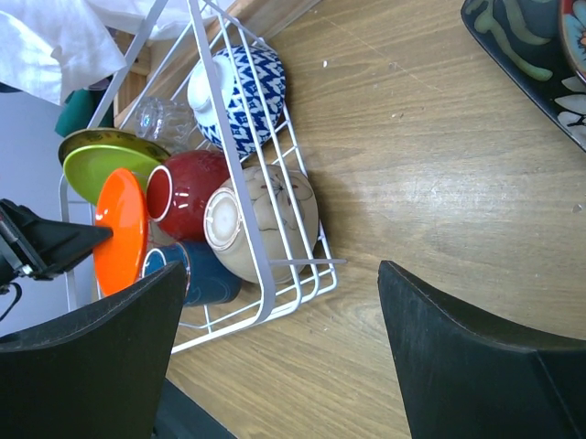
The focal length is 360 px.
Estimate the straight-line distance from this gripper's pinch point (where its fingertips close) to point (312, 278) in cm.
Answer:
17.1

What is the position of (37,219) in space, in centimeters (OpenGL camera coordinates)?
(-30.8, 0.2, -42.4)

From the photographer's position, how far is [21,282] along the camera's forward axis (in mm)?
732

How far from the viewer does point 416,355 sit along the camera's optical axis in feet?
0.34

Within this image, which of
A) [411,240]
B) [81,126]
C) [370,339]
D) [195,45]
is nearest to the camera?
[411,240]

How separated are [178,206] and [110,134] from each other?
14.8cm

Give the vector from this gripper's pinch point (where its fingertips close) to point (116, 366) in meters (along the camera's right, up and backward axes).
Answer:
(-0.040, -0.018, 0.057)

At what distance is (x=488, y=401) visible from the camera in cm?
6.4

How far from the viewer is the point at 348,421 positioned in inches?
11.97

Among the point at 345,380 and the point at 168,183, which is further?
the point at 168,183

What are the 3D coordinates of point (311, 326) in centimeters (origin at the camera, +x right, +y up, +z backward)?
(1.5, -9.8, -33.6)

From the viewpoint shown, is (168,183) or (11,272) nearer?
(168,183)

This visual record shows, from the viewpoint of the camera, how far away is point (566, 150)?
206mm

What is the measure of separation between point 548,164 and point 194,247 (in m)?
0.28

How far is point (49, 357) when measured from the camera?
6.8 centimetres

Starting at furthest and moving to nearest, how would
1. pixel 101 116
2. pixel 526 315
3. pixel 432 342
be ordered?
pixel 101 116 > pixel 526 315 > pixel 432 342

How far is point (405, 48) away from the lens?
0.917 ft

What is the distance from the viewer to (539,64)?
0.20 m

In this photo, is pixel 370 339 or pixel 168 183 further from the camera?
pixel 168 183

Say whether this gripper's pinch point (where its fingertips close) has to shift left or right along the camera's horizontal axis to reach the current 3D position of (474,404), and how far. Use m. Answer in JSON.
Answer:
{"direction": "right", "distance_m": 0.041}

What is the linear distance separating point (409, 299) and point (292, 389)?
0.931 feet

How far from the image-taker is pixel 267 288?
0.694ft

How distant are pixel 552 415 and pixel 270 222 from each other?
0.23 meters

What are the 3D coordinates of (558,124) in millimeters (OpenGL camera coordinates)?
(137, 50, -185)

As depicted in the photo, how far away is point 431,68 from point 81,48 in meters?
0.27

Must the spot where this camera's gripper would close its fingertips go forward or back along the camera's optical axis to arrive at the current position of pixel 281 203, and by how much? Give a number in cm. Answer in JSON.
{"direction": "forward", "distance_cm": 13.4}

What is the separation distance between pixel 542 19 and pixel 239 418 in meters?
0.45
